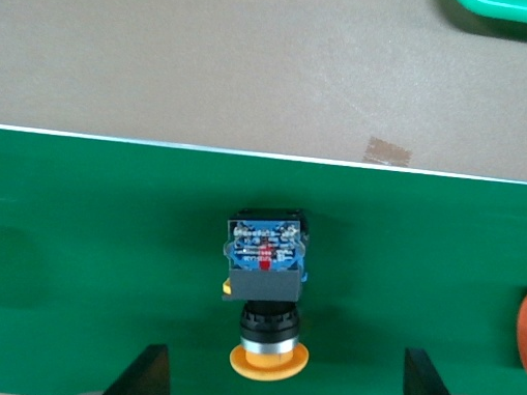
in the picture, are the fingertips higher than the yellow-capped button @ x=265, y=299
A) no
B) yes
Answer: A
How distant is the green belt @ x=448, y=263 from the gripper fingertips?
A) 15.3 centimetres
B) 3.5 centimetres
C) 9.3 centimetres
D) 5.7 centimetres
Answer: C
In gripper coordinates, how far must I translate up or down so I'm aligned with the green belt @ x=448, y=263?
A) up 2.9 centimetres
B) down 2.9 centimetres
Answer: A
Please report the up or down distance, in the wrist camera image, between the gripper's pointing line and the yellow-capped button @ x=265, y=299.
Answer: Up 2.0 centimetres
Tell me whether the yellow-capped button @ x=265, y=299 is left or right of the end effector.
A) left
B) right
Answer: A
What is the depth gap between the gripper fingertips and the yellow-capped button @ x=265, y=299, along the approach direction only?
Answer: 1.5 centimetres
